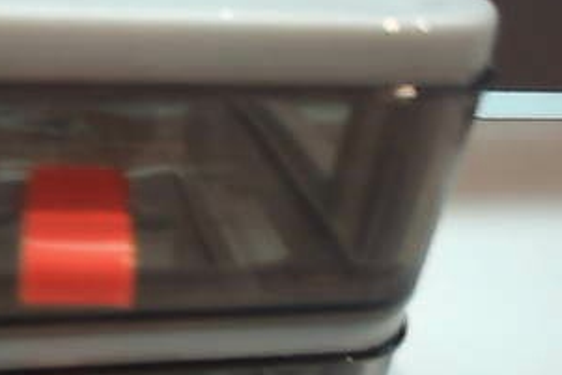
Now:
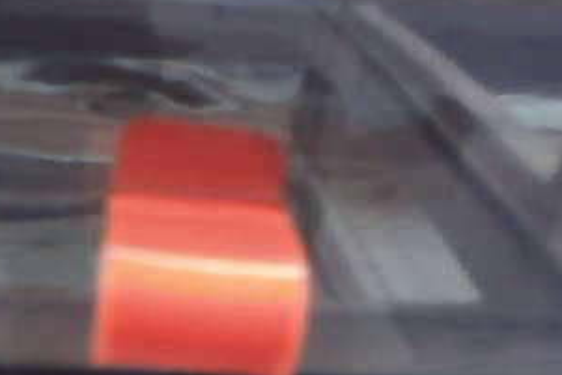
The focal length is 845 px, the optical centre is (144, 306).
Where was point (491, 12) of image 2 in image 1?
[227, 96]
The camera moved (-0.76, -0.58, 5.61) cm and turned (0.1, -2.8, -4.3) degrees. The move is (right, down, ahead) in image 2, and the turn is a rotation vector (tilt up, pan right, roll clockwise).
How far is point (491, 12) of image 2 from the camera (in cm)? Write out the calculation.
In image 1: (227, 96)
Lens distortion: small
With the camera's turn undone = (227, 96) rotated by (-0.1, 2.8, 4.3) degrees = (284, 105)
Parallax in x = 284 - 491 = -207 px
Pixels from centre = 284 - 144 = 140 px
Depth = (focal length · move right - pixels from centre · move ahead) / parallax = (845 · (-0.76) - 140 · 5.61) / (-207) = (-642.2 - 785.4) / (-207) = -1427.6 / (-207) = 6.9 cm
